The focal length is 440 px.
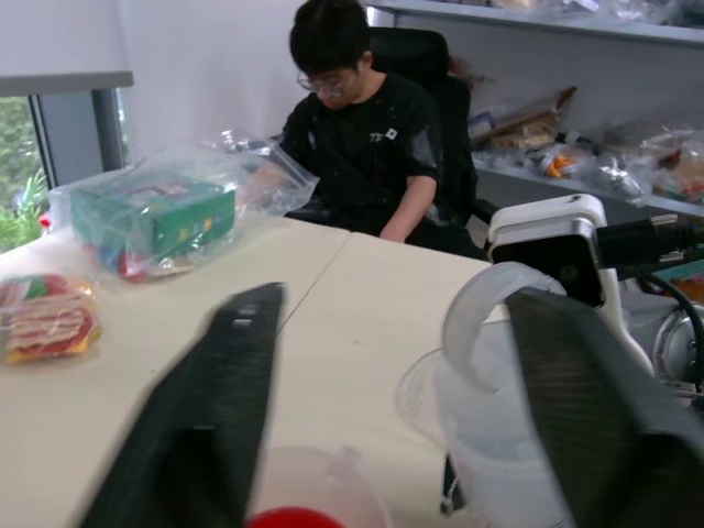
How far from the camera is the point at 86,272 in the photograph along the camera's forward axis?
0.518 m

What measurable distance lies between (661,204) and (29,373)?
5.844 ft

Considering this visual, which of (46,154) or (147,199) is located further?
(46,154)

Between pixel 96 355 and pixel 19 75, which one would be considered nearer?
pixel 96 355

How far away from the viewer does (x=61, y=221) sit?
0.535 m

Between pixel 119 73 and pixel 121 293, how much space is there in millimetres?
565

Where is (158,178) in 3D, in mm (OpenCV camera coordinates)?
(-260, -118, 579)

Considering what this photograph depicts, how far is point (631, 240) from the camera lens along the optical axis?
0.552 ft

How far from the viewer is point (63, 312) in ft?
1.336

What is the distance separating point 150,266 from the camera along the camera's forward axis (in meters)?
0.524

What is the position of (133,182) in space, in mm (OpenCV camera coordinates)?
(-284, -109, 559)

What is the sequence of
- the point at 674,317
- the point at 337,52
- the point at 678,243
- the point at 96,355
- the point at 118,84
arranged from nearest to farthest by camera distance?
the point at 678,243
the point at 674,317
the point at 96,355
the point at 118,84
the point at 337,52

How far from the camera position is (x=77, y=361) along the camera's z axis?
1.316 feet

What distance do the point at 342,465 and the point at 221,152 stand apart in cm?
57.9

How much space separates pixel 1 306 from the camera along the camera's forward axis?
39.8cm

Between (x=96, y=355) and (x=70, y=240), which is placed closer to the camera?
(x=96, y=355)

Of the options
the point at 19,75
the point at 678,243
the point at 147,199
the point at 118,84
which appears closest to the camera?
the point at 678,243

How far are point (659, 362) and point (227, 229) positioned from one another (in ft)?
1.767

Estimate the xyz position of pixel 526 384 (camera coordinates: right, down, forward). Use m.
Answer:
(0.037, 0.025, 0.092)

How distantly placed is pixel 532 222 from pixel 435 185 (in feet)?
3.321

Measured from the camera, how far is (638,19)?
1.331m

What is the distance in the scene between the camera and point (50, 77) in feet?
2.424

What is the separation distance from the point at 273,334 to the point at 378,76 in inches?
47.12
